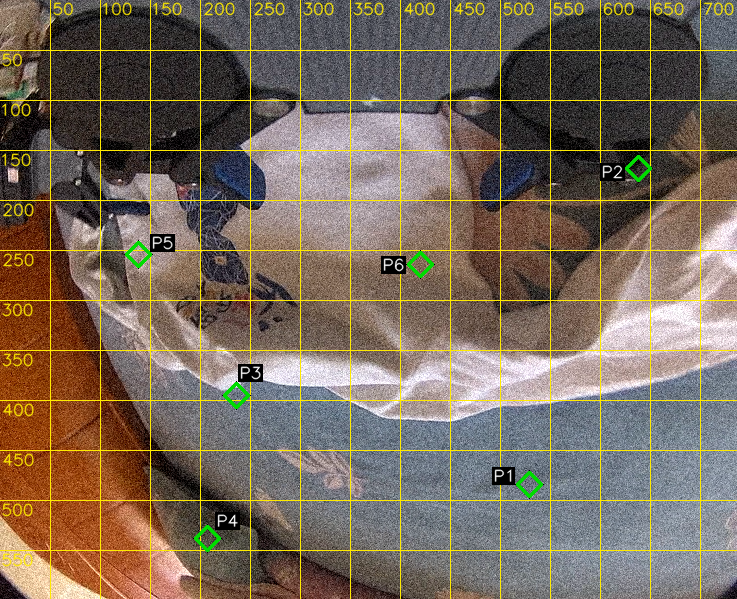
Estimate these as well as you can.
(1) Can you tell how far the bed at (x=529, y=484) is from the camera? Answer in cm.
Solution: Around 22.3 cm.
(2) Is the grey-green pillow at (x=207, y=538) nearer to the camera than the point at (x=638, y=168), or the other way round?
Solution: The point at (x=638, y=168).
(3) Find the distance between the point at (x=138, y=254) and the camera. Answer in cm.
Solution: Around 34.4 cm.
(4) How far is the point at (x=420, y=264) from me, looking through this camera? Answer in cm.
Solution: Around 18.5 cm.
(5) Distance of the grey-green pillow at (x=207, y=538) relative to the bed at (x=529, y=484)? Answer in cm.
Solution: Around 76.7 cm.
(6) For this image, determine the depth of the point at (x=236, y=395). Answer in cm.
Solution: Around 36.9 cm.
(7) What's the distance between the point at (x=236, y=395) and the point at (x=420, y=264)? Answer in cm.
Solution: Around 29.6 cm.
